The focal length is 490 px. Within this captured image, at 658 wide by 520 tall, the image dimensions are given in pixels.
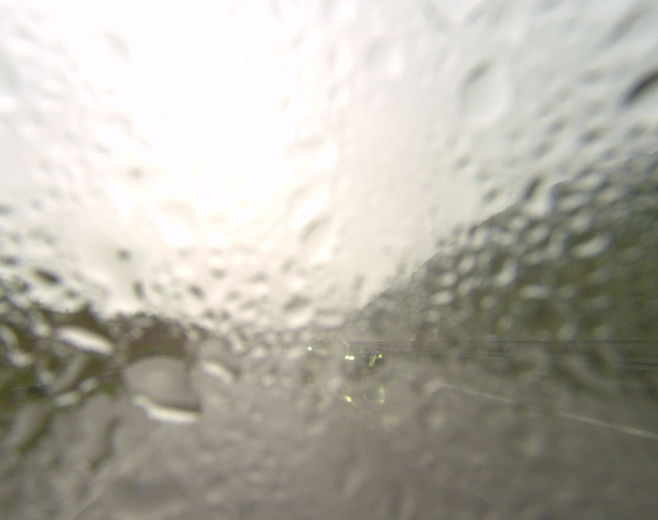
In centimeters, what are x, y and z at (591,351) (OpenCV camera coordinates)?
(845, 320, 1712)

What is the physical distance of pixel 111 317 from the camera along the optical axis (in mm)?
43898

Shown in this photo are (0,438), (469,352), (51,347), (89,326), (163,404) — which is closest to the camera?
(0,438)

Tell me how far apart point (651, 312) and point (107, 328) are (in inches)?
1962

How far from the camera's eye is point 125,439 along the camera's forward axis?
8009mm

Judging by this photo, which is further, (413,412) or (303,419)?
(413,412)

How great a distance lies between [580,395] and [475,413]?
9105 mm

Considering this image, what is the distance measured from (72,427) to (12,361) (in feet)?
35.9

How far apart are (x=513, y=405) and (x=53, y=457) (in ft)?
32.7

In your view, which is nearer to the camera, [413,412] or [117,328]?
[413,412]

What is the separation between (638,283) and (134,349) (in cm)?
5897

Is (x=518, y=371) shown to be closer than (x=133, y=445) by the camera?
No

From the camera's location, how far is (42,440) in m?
7.80

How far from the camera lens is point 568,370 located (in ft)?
60.0

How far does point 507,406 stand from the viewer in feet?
37.9

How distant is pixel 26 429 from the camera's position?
900 cm

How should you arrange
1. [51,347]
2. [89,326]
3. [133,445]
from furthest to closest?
[89,326] > [51,347] > [133,445]

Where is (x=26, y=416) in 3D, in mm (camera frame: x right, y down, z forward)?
(-7670, 3875, 10818)

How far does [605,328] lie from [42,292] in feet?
172

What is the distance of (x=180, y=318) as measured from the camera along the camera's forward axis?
65287 millimetres

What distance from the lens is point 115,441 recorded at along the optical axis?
781 centimetres

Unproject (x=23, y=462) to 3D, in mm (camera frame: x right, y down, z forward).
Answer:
(-4576, 2974, 6280)

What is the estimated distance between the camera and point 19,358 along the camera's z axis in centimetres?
1821
